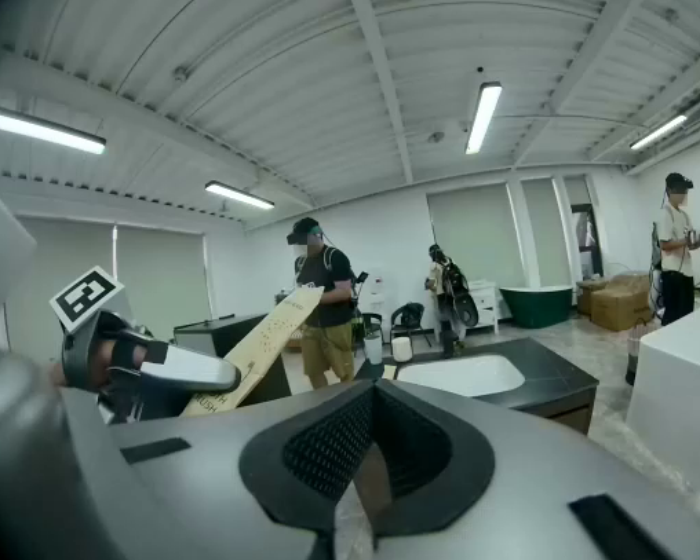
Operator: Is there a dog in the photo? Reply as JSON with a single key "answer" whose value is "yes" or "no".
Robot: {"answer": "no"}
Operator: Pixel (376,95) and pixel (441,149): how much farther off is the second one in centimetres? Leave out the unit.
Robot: 95
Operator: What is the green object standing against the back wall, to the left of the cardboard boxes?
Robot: A bathtub
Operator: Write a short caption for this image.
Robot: People wearing headgear in a bright white room
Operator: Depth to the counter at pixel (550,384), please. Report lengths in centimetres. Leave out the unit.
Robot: 40
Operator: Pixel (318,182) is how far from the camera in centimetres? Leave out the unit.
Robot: 332
